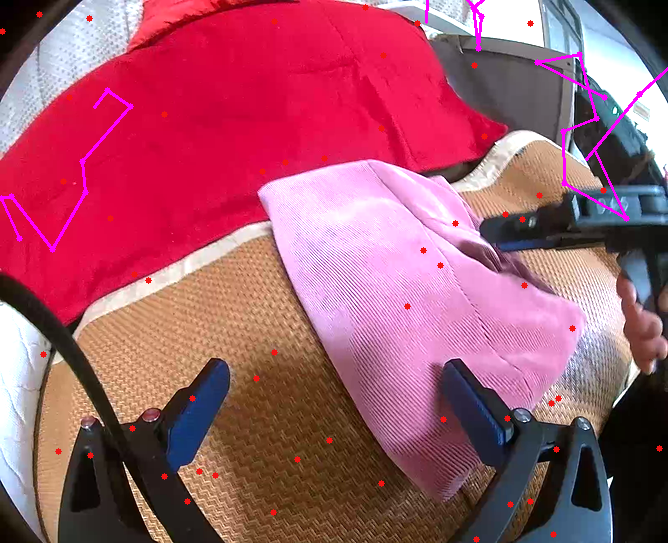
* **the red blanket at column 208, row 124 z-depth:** 12 inches
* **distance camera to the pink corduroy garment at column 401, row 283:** 5 inches
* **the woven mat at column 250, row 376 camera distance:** 8 inches
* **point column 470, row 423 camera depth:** 3 inches
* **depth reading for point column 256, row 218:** 14 inches
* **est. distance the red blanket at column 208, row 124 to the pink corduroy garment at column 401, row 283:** 15 inches
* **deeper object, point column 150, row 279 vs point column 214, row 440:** point column 150, row 279
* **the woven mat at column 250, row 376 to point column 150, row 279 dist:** 10 inches
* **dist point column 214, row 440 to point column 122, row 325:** 9 inches
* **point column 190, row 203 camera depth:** 13 inches
